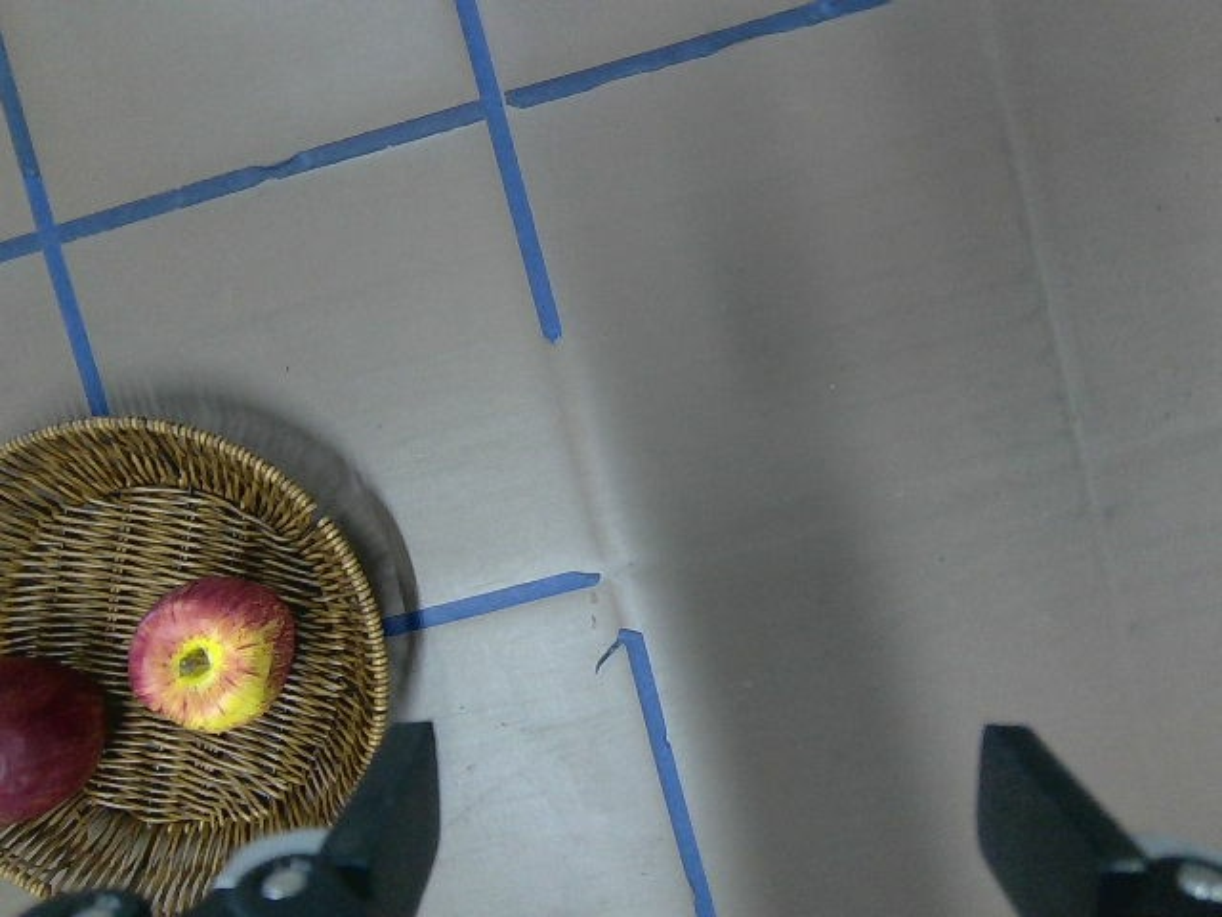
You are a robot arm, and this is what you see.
> how wide the apple at pixel column 210, row 658 is? Measure in centimeters. Answer in JSON.
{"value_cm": 6.5}
